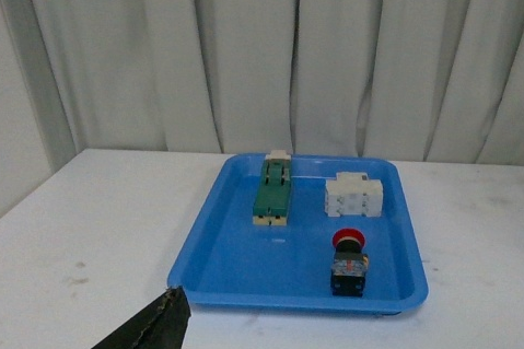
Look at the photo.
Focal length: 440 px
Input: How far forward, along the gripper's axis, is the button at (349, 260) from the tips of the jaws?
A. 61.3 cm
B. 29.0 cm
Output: B
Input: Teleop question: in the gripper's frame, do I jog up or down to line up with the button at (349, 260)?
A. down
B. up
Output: A
